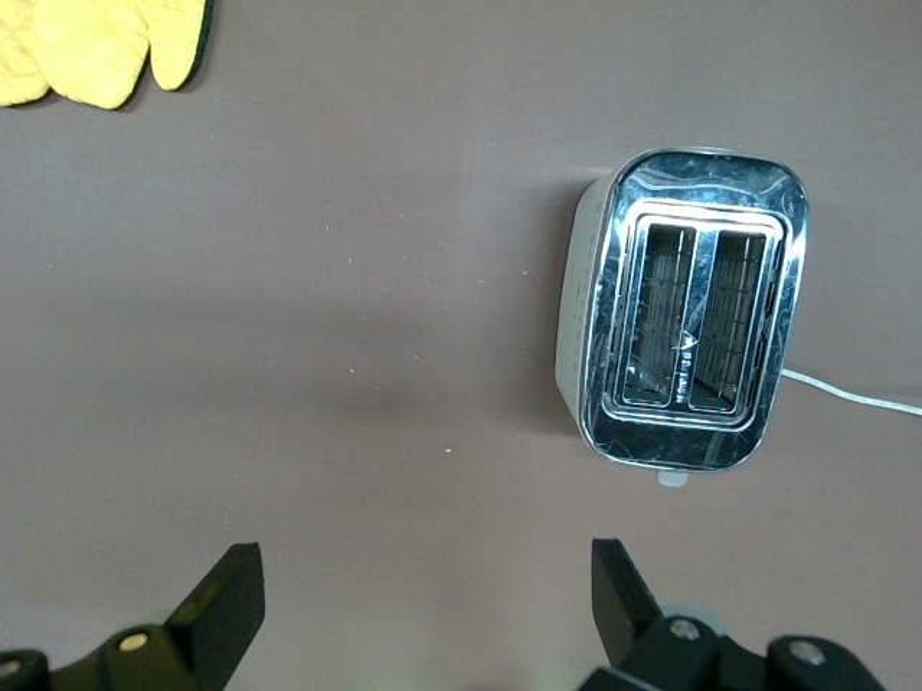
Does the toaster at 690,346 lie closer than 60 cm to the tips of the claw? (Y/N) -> Y
